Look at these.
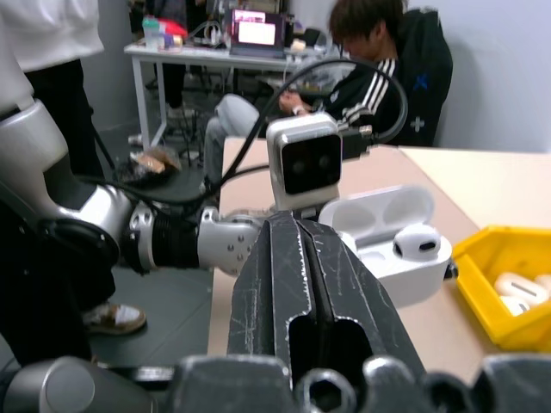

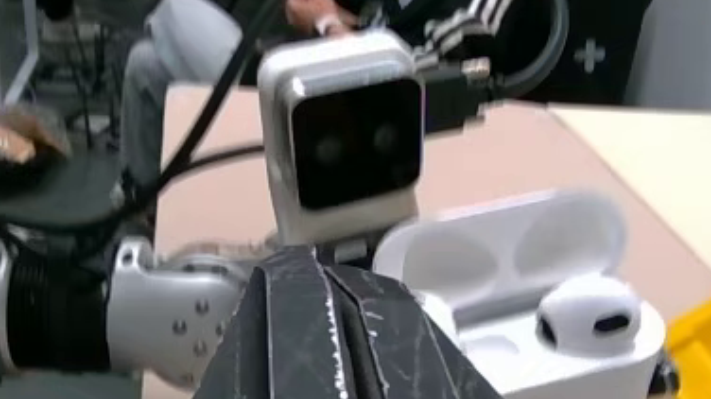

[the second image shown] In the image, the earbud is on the right.
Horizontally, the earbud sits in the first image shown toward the right.
